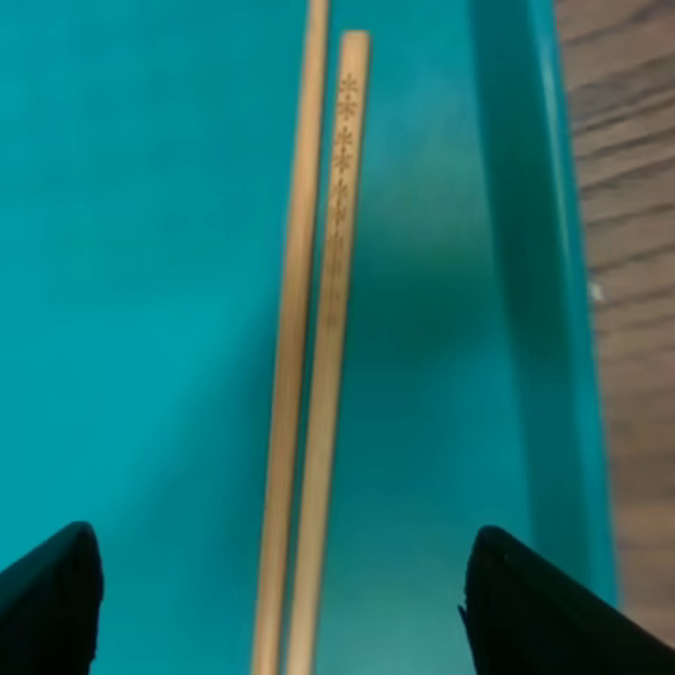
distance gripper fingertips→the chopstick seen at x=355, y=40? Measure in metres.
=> 0.124
